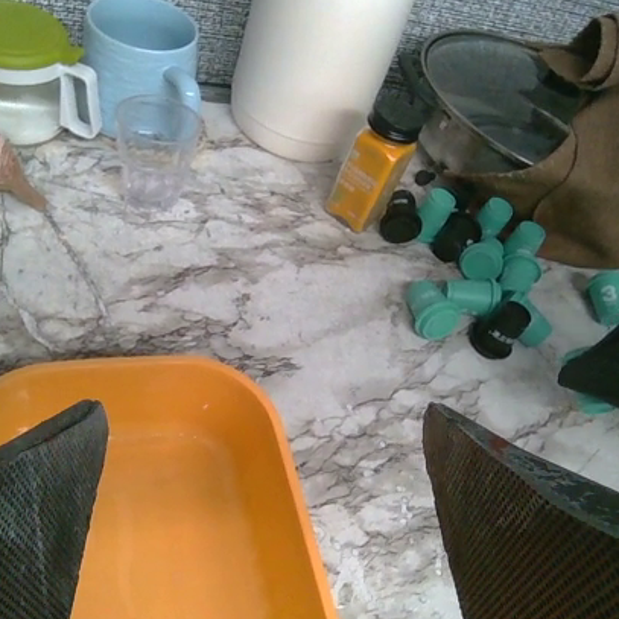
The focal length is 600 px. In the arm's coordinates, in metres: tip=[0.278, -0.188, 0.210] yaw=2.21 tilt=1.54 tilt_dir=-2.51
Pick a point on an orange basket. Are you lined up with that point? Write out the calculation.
Orange basket: at (203, 606)
Where the gripper would land if lowered straight down: (151, 611)
Gap right in the image ~ 0.027 m
Gap up in the image ~ 0.004 m
Image right, in the arm's axes = (cos(yaw), sin(yaw)) = (cos(2.21), sin(2.21)) = (-0.597, 0.803)
Image up, in the arm's axes = (-sin(yaw), cos(yaw)) = (-0.803, -0.597)
Move = gap right * image right + gap up * image up = 0.027 * (-0.597, 0.803) + 0.004 * (-0.803, -0.597) = (-0.019, 0.019) m
Target = tip + move = (0.278, -0.188) + (-0.019, 0.019) = (0.259, -0.169) m
Length of the move = sqrt((-0.019)**2 + 0.019**2) = 0.027 m
Lined up (within 0.02 m)? 0.027 >= 0.02, so no
